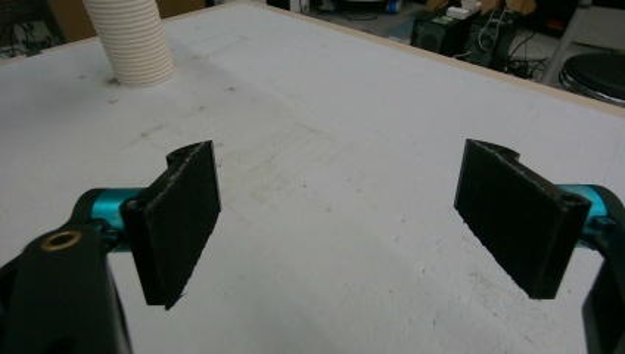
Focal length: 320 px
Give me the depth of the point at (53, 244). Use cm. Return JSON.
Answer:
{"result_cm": 6.4}
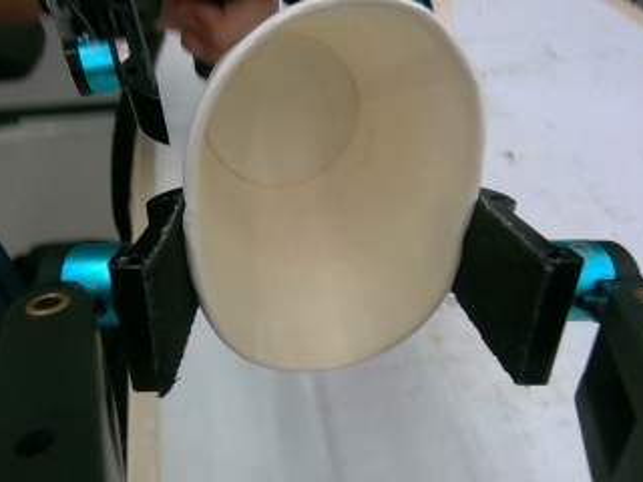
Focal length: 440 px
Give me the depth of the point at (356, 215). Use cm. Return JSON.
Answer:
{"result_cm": 14.1}
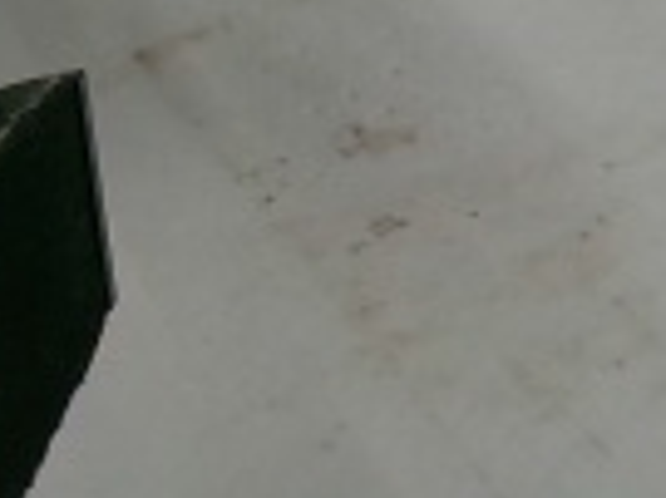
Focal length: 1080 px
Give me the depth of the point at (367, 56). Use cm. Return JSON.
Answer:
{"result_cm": 30.1}
